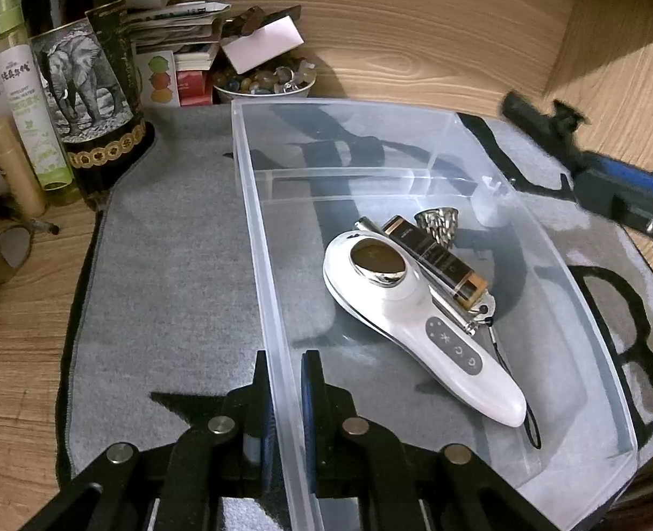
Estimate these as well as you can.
Looking at this photo, what's the depth of the surface at (42, 343)?
15.3 centimeters

Looking at this photo, what's the depth of the surface at (399, 242)?
20.8 centimeters

Need depth of the surface at (99, 214) from the camera.
21.6 centimeters

